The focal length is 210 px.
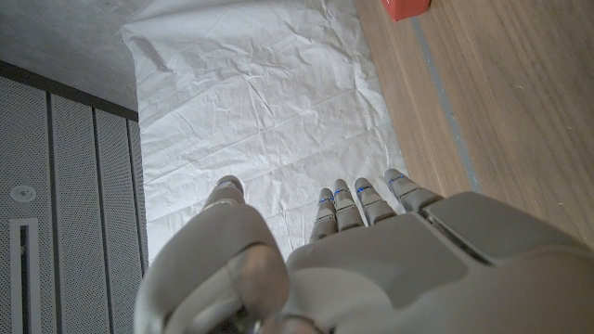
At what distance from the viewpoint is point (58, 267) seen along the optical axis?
3.280 ft

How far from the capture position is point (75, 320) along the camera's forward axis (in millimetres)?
1007

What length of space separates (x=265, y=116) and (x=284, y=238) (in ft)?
1.10

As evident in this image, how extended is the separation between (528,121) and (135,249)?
178.5cm

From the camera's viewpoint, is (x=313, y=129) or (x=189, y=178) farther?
(x=189, y=178)

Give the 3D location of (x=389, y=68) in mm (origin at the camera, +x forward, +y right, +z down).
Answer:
(431, 192, -211)

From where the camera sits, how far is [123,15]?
0.92m

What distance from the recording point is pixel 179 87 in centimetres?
74.5

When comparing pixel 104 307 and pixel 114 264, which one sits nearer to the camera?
pixel 104 307

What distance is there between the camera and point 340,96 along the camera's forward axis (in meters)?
0.57

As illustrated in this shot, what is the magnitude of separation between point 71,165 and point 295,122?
53.87 inches

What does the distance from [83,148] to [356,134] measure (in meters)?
1.57

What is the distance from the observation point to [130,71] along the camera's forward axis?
3.992ft

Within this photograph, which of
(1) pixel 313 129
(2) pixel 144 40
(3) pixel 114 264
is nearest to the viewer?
(1) pixel 313 129

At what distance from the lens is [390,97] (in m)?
0.48

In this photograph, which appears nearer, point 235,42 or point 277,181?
point 277,181

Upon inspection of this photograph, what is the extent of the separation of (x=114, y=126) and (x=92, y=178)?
14.97 inches

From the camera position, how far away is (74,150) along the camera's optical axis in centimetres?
117.2

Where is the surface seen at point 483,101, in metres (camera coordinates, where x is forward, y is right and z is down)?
(0.194, 0.175, -0.066)

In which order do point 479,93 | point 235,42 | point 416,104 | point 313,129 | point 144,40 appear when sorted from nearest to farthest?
point 479,93 → point 416,104 → point 313,129 → point 235,42 → point 144,40

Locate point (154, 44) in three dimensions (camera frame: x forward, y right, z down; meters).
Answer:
(0.805, -0.562, -0.480)

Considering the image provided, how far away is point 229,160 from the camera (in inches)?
25.33

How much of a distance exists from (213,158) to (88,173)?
110.3 centimetres
